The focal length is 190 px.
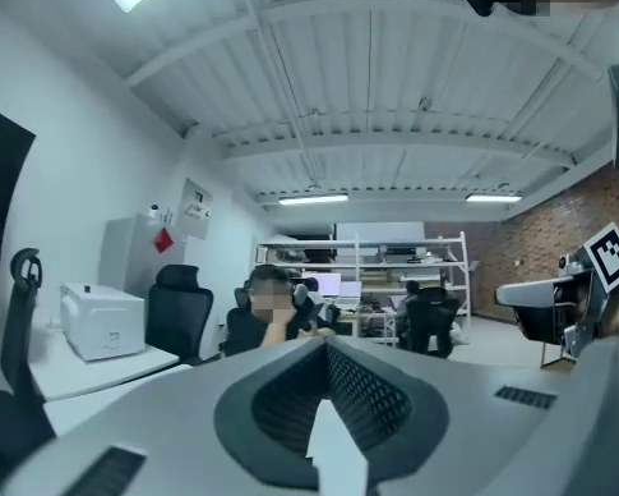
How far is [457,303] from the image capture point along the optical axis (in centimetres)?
185.9

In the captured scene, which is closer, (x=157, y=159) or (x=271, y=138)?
(x=157, y=159)

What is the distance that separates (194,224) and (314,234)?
14.590 ft

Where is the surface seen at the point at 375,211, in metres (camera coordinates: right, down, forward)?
(1.750, -0.959, 4.792)

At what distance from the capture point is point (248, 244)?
4.477 metres

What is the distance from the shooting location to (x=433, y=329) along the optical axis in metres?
1.932

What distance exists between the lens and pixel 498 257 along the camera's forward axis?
15.135 ft

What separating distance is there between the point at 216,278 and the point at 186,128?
7.994ft

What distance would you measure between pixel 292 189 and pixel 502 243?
6.698 metres

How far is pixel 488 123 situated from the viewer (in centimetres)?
177.8

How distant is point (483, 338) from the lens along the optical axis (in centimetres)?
351.3

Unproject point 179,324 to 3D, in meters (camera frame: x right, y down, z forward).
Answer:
(-0.977, 0.576, 1.269)

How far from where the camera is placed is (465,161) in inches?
109.74

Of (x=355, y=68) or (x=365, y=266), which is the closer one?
(x=355, y=68)

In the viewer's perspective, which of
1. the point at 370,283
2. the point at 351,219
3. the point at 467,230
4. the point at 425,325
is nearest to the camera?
the point at 425,325

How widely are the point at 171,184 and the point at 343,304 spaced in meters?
3.302

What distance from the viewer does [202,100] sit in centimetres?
198.2

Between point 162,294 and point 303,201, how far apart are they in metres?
3.085

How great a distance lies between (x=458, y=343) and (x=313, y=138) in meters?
5.255

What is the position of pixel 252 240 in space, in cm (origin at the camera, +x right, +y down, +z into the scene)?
(-143.1, -16.7, 470.4)

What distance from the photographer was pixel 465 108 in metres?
1.677

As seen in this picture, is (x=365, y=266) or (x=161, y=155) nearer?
(x=161, y=155)

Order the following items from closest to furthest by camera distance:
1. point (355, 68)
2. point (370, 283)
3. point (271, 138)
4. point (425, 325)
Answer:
point (355, 68), point (425, 325), point (271, 138), point (370, 283)
